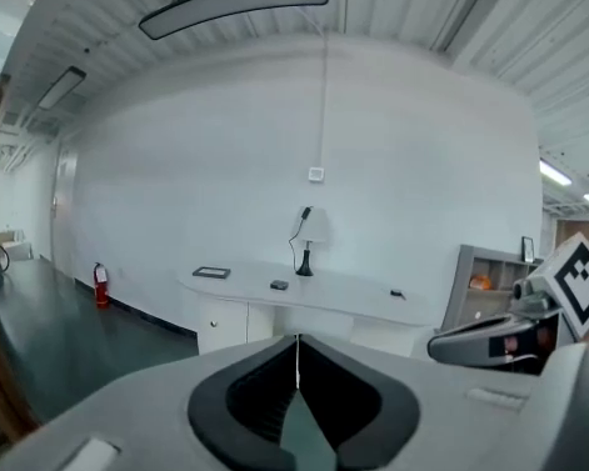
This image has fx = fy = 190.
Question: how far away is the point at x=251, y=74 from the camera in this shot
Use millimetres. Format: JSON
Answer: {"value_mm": 1206}

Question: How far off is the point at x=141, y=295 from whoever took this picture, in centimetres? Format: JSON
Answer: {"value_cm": 142.0}

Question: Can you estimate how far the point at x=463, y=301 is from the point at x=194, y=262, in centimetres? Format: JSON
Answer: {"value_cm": 186.2}

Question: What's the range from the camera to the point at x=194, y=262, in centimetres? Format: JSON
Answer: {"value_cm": 130.7}

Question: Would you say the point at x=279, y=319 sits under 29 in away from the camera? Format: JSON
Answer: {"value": false}

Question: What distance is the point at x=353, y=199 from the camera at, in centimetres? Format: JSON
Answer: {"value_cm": 112.1}

